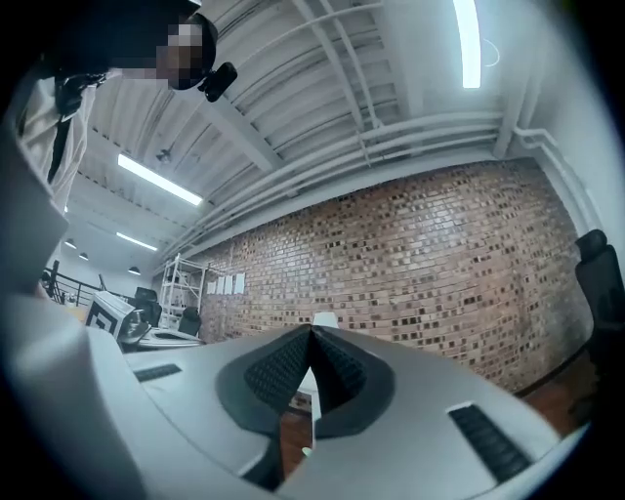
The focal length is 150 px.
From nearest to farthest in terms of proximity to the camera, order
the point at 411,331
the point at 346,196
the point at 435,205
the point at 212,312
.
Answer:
the point at 411,331
the point at 435,205
the point at 346,196
the point at 212,312

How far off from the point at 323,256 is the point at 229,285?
1499 millimetres

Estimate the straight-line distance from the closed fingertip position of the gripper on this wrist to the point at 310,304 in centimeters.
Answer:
131.8

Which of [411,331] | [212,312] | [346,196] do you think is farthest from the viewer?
[212,312]

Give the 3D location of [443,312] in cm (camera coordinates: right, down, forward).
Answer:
(95.7, 47.0, 81.9)

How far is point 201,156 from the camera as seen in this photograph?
1.423 m

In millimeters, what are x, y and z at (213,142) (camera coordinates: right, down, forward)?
(-1162, -1245, 1289)

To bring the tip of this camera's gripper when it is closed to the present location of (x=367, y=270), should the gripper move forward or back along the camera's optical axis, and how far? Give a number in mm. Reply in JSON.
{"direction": "forward", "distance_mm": 1098}

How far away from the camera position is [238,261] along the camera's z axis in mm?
2041

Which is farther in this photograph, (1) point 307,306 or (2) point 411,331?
(1) point 307,306

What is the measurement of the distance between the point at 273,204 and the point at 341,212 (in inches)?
41.74

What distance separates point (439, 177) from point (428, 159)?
0.899 ft

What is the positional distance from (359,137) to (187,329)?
2.741 metres

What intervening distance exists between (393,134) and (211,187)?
2542 millimetres

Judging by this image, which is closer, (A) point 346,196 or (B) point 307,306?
(B) point 307,306

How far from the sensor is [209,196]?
6.897 ft

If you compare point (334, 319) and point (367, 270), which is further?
point (367, 270)

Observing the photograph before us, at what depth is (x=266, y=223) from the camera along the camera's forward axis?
6.619 feet

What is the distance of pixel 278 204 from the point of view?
2004 millimetres

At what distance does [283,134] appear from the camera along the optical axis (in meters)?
1.358

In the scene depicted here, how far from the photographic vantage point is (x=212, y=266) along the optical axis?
7.910ft

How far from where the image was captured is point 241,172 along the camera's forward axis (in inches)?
69.00

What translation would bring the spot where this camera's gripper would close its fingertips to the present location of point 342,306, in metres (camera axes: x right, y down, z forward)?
(0.255, 0.437, 1.097)

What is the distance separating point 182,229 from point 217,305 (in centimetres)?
244.5

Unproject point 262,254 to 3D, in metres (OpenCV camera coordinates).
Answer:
(-0.662, 0.069, 1.844)

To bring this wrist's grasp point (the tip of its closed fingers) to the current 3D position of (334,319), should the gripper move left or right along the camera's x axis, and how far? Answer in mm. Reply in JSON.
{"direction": "right", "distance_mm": 155}

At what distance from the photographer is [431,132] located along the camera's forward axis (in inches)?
36.06
